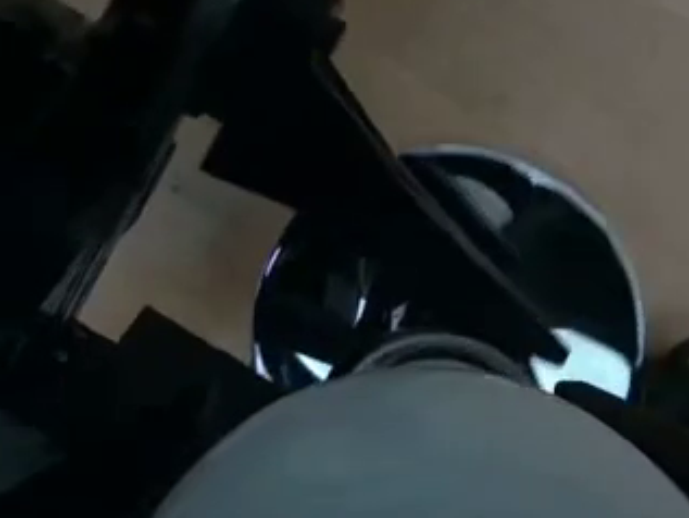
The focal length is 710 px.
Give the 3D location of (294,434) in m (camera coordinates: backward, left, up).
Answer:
(-0.063, 0.005, -0.016)

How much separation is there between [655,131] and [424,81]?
61mm

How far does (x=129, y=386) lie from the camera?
0.138m

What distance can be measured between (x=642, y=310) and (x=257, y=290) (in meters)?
0.103

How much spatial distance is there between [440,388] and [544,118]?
14.0cm

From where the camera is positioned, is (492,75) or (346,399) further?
(492,75)

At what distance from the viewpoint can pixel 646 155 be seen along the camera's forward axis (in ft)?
0.617

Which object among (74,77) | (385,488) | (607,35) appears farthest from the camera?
(607,35)

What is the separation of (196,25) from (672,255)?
0.479ft

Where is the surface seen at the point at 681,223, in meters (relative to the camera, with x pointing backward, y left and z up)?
(-0.190, -0.089, 0.009)

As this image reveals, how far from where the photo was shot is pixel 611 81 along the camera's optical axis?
0.186 m

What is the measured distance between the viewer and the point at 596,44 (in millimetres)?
184

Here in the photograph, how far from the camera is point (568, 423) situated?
0.213ft

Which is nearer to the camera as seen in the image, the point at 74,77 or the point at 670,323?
the point at 74,77

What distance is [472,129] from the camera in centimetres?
19.2

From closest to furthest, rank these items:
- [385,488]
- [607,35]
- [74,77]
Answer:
[385,488] → [74,77] → [607,35]

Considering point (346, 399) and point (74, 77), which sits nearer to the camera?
point (346, 399)

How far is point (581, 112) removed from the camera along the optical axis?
188 millimetres

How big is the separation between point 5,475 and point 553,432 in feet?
0.302

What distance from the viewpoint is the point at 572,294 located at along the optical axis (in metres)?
0.185

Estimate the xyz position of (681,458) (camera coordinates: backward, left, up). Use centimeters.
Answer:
(-7.6, -3.6, -2.1)

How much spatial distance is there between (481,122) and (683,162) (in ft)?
0.174

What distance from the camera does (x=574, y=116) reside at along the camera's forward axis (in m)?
0.188
